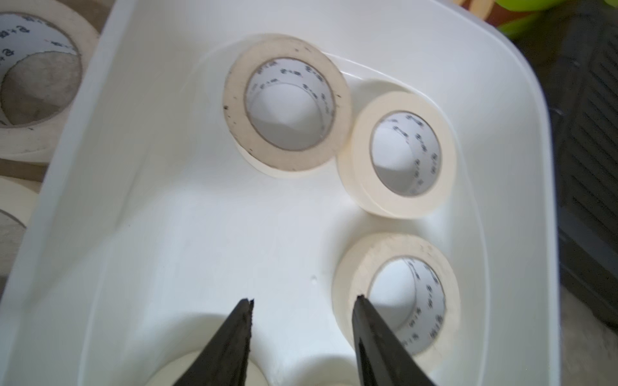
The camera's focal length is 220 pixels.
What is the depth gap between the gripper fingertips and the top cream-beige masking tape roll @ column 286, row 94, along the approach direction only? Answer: 7 inches
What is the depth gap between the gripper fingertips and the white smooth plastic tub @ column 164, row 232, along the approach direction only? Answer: 3 inches
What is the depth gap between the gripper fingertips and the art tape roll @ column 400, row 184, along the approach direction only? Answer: 6 inches
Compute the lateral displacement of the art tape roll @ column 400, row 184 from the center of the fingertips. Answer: 4 inches right
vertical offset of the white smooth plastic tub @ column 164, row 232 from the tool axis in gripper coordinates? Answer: 1 inch down
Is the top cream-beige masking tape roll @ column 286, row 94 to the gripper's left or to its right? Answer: Left
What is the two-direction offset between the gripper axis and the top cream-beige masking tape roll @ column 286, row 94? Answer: 1 inch left and 3 inches up
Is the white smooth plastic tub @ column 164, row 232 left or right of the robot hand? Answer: Left
